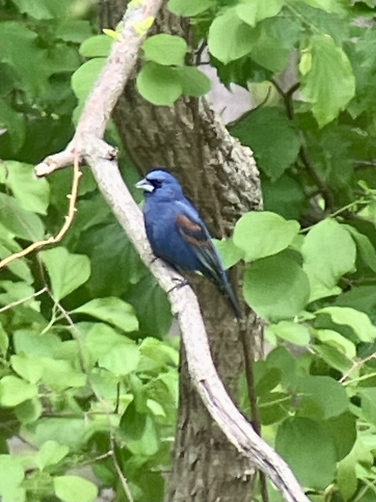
**Question:** Depth reading at the green leaf at (327, 79) (inches)? Use a full sentence.
**Answer:** From where the picture was taken, the green leaf at (327, 79) is about 43.0 inches away.

**Question:** Which is the far one, the spot at (161, 369) or the spot at (242, 227)? Use a full sentence.
**Answer:** Of the spot at (161, 369) and the spot at (242, 227), the one farther from the camera is the spot at (161, 369).

**Question:** Please compute the straight-line distance between the green leaf at (327, 79) and the spot at (242, 227). Use inches. Use a full sentence.
**Answer:** The green leaf at (327, 79) and the spot at (242, 227) are 7.1 inches apart.

**Question:** What's the distance to the spot at (281, 397) from the camera position (inches)? Use a full sentence.
**Answer:** From the lens, the spot at (281, 397) is about 46.0 inches away.

**Question:** What distance separates the spot at (161, 369) from the spot at (293, 331) (inches)? Use a full sentence.
**Answer:** The spot at (161, 369) and the spot at (293, 331) sit about 8.4 inches from each other.

**Question:** Could you estimate how far the spot at (293, 331) is from the camera (inches)? Use a full sentence.
**Answer:** The estimated depth of the spot at (293, 331) from the camera is 45.2 inches.

